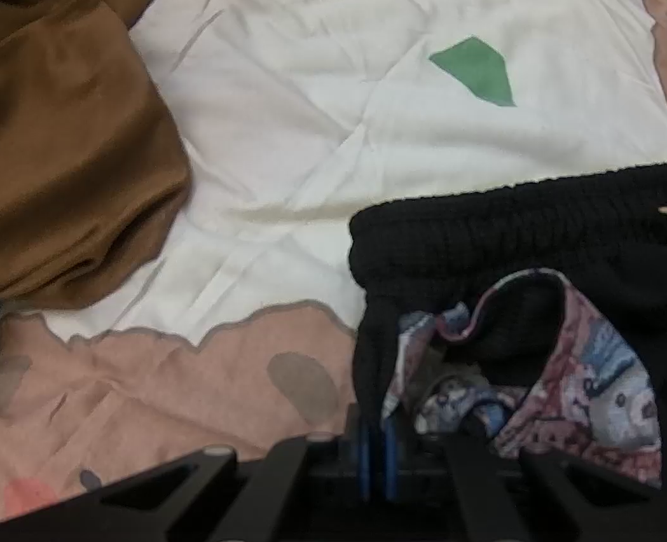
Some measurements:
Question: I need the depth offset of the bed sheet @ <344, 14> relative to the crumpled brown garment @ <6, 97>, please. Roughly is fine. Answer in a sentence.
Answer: Along the viewing axis, the bed sheet @ <344, 14> lies beyond the crumpled brown garment @ <6, 97> by 66 mm.

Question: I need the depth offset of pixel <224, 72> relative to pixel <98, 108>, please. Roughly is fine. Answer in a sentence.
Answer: Along the viewing axis, pixel <224, 72> lies beyond pixel <98, 108> by 36 mm.

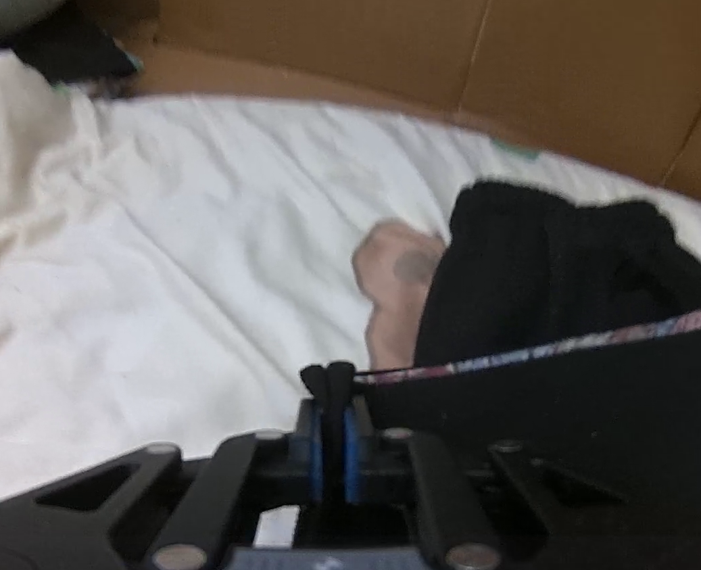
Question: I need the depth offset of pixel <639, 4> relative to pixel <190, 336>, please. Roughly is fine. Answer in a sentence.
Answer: Along the viewing axis, pixel <639, 4> lies beyond pixel <190, 336> by 89 mm.

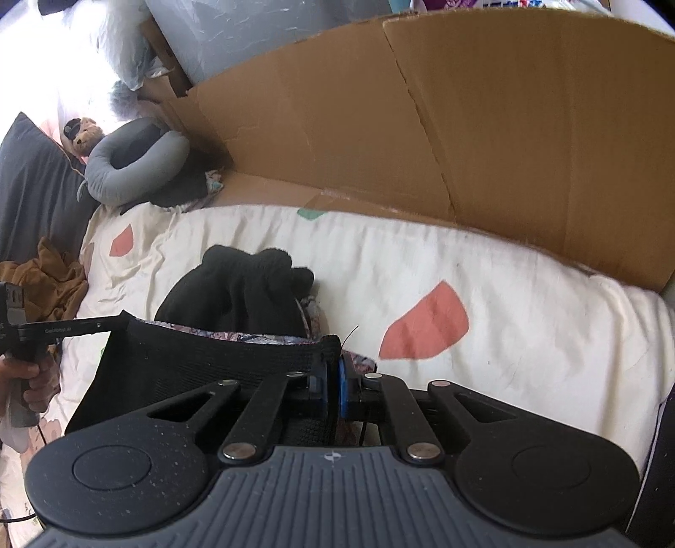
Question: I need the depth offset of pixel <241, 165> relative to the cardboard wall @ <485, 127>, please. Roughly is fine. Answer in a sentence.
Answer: Along the viewing axis, pixel <241, 165> lies beyond the cardboard wall @ <485, 127> by 404 mm.

